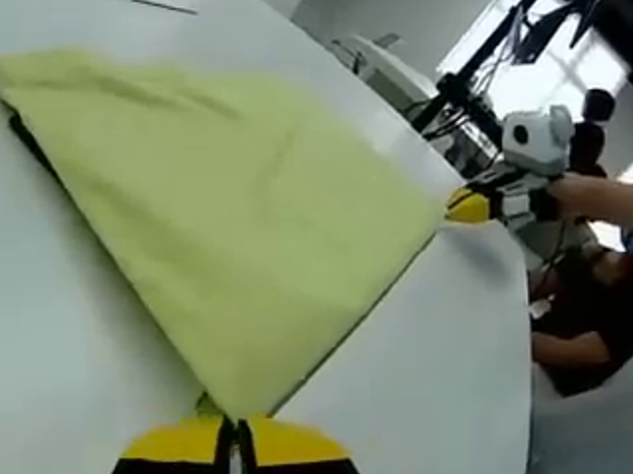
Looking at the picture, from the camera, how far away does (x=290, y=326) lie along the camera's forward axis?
0.586 ft

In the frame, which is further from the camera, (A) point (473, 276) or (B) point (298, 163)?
(A) point (473, 276)

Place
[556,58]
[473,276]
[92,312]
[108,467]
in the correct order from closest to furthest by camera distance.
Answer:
[108,467] < [92,312] < [473,276] < [556,58]

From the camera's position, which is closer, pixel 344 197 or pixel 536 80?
pixel 344 197

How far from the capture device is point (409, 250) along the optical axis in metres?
0.328

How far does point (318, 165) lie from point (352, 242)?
8.3 cm

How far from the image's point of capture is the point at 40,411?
91 mm

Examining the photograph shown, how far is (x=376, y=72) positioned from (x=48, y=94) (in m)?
2.277

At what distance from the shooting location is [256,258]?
192 millimetres

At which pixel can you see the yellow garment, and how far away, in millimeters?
(231, 203), 210 millimeters

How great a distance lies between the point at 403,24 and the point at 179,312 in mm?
4950

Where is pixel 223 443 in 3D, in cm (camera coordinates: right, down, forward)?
(-2.2, 5.3, 9.7)

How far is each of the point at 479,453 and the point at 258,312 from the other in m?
0.168

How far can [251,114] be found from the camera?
0.303m

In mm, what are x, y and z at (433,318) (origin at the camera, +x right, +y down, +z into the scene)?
(85, 57, 289)

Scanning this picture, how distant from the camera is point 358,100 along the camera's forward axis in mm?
648

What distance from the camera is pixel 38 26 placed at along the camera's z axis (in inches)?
8.68

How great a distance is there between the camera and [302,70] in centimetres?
55.9
